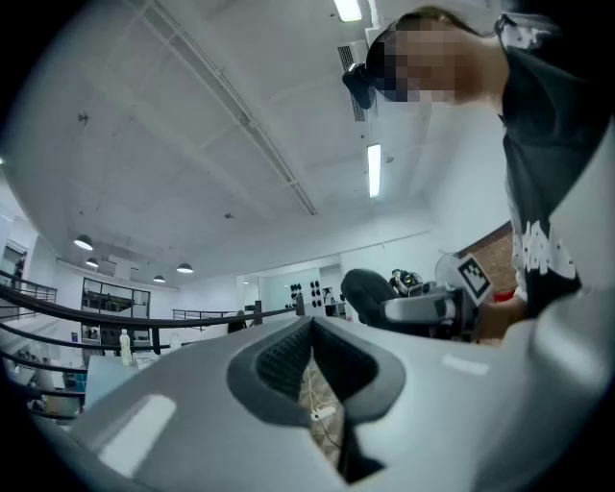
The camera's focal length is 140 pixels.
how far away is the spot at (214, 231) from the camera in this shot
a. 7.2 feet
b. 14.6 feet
b.
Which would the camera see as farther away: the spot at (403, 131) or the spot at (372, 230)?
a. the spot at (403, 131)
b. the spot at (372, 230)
b.
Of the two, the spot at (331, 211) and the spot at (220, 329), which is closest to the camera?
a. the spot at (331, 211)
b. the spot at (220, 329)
b.
